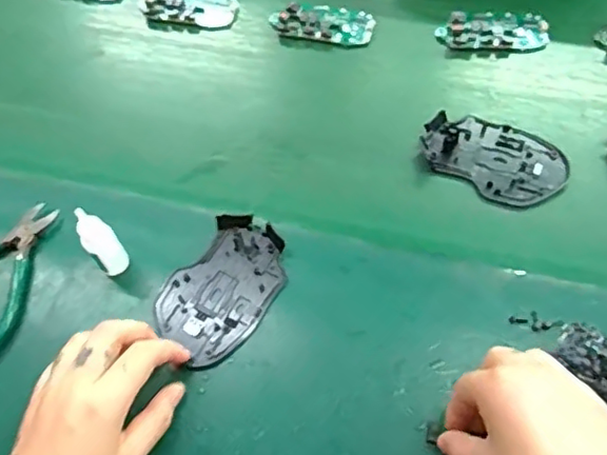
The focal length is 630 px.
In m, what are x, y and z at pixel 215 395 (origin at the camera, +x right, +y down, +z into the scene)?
(-0.060, 0.115, 0.428)

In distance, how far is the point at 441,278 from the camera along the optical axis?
0.462 meters

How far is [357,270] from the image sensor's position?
1.537 feet

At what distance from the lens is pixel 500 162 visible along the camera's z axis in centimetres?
51.1

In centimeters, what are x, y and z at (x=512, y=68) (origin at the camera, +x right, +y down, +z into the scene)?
(18.9, -14.4, 56.6)

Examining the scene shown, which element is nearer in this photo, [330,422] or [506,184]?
[330,422]

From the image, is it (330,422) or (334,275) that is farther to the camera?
(334,275)

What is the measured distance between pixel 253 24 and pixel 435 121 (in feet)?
0.703

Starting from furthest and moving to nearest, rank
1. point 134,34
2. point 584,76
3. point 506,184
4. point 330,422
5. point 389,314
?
point 134,34 → point 584,76 → point 506,184 → point 389,314 → point 330,422

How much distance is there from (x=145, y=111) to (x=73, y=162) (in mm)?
79

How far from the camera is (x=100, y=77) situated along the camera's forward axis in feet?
1.925

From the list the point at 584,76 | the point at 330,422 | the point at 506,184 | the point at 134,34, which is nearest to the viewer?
the point at 330,422

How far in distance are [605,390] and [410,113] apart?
0.266 m

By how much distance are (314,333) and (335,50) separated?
28.8cm

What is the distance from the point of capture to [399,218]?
49.2 centimetres

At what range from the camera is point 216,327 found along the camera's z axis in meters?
0.448

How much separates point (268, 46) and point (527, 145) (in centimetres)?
25.9

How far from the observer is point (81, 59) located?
1.972 feet

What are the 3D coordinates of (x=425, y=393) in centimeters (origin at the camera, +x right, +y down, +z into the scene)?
(8.1, 11.1, 41.7)

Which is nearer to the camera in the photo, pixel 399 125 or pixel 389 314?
pixel 389 314

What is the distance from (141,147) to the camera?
0.539 meters

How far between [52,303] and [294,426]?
0.204 meters

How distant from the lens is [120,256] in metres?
0.470
